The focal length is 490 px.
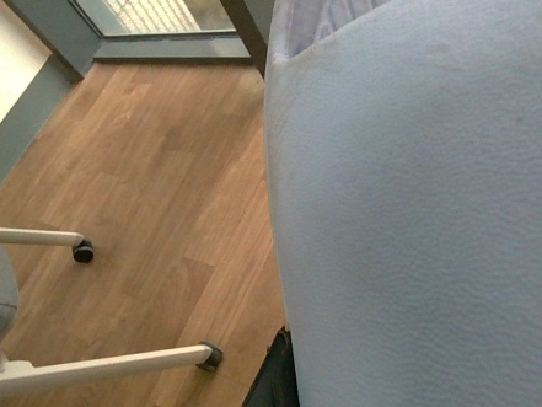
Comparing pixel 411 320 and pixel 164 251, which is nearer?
pixel 411 320

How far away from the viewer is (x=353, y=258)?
0.212 feet

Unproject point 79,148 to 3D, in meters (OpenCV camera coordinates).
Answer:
(-0.531, -0.152, 1.358)

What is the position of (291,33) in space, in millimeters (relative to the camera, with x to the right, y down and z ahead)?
(3, -26, 77)

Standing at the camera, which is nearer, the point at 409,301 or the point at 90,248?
the point at 409,301

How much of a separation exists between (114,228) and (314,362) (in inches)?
42.49

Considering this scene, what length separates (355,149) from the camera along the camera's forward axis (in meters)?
0.06

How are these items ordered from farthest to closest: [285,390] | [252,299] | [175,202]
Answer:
[175,202] > [252,299] > [285,390]

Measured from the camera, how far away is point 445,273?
0.06 m

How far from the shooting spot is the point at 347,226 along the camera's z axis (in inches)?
2.56

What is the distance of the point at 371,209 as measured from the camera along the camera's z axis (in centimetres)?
6.3

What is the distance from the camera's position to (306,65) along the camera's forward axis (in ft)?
0.24

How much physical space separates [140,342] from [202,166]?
401 mm

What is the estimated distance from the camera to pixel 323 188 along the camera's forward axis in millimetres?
67

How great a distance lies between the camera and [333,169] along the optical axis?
0.217ft

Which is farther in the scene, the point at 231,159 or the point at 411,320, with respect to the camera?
the point at 231,159

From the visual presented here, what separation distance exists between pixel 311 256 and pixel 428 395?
0.02 meters

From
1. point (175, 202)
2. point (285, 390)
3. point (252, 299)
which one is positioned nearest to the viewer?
point (285, 390)

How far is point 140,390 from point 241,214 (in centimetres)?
36.5

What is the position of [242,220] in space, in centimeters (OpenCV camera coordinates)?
(-5.4, 3.3, 92.9)

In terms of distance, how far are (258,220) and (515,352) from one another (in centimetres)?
85.8

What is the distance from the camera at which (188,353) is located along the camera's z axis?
0.73m
